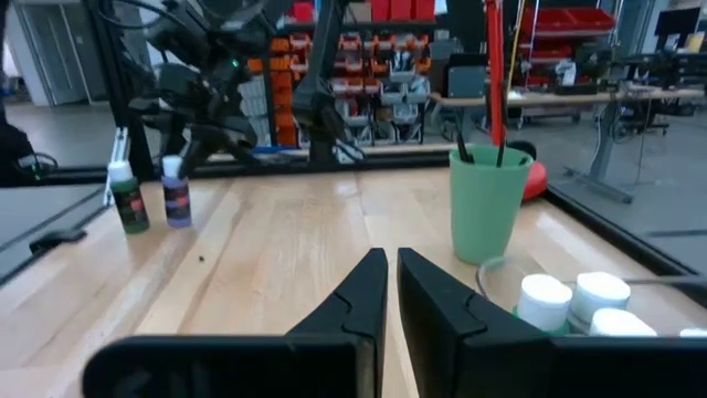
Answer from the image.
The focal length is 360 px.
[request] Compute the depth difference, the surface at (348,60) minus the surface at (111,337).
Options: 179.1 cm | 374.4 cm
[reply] 179.1 cm
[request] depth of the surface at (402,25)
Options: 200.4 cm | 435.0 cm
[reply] 200.4 cm
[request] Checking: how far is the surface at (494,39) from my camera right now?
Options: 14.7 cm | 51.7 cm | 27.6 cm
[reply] 51.7 cm
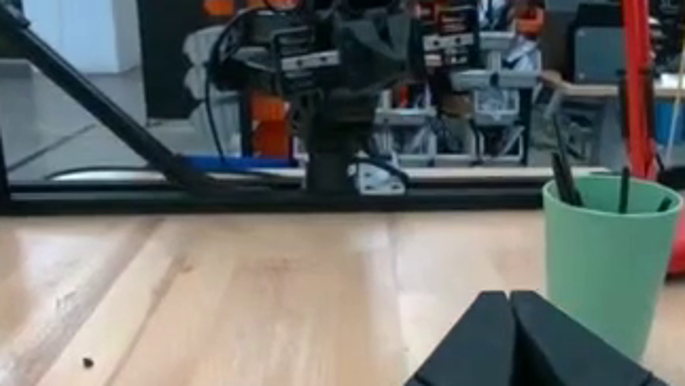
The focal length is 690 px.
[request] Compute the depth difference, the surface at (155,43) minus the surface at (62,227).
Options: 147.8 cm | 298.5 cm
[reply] 298.5 cm
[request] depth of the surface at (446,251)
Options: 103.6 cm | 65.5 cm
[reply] 65.5 cm
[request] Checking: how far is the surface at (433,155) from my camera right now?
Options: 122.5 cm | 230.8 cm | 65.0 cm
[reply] 230.8 cm
